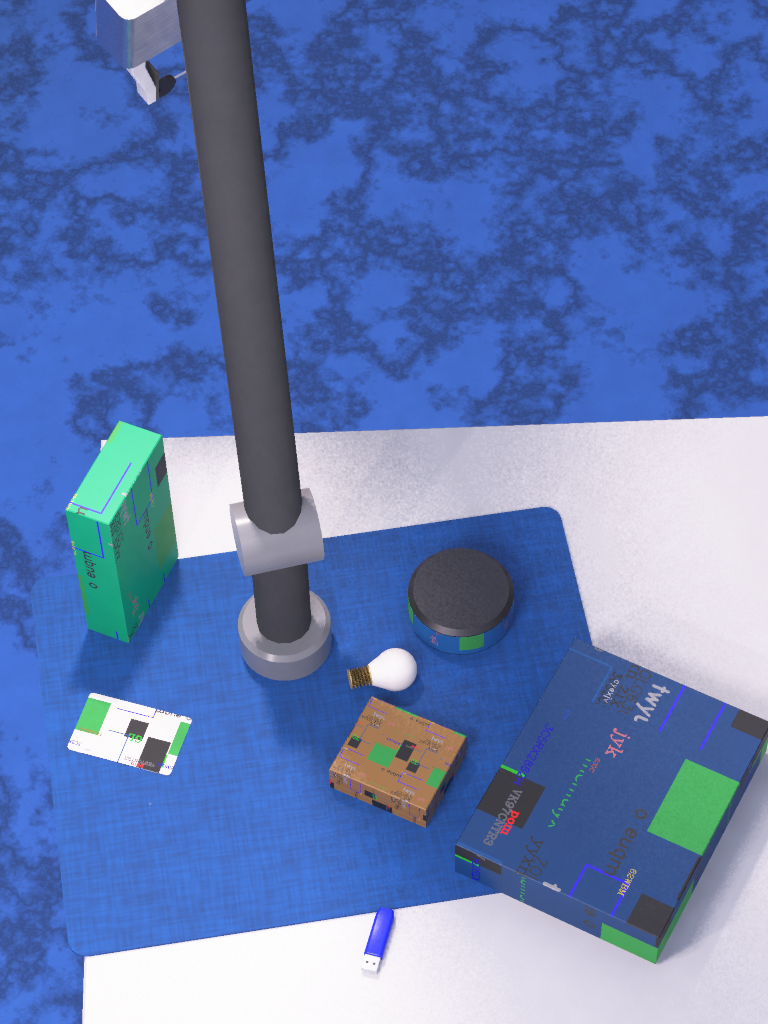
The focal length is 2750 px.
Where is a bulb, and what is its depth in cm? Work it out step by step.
Pixel: (386, 671)
Opposite edges: (382, 652), (382, 687)
Size in the image = 687 - 652 = 35 px
Actual size ~ 2.8 cm
Distance from the camera = focal length * actual size / size in the image = 2750 * 2.8 / 35 = 220.0 cm
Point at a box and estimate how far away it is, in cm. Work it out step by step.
Pixel: (612, 799)
Opposite edges: (550, 914), (671, 680)
Size in the image = sqrt((671 - 550)**2 + (914 - 680)**2) = 263 px
Actual size ~ 21.0 cm
Distance from the camera = focal length * actual size / size in the image = 2750 * 21.0 / 263 = 219.6 cm
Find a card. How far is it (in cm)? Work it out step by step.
Pixel: (129, 734)
Opposite edges: (78, 720), (180, 747)
Size in the image = sqrt((180 - 78)**2 + (747 - 720)**2) = 106 px
Actual size ~ 8.5 cm
Distance from the camera = focal length * actual size / size in the image = 2750 * 8.5 / 106 = 220.5 cm
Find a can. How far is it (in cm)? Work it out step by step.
Pixel: (460, 601)
Opposite edges: (461, 548), (461, 654)
Size in the image = 654 - 548 = 106 px
Actual size ~ 8.8 cm
Distance from the camera = focal length * actual size / size in the image = 2750 * 8.8 / 106 = 228.3 cm
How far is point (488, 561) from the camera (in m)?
2.21
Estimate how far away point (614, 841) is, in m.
2.05
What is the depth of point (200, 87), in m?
1.77
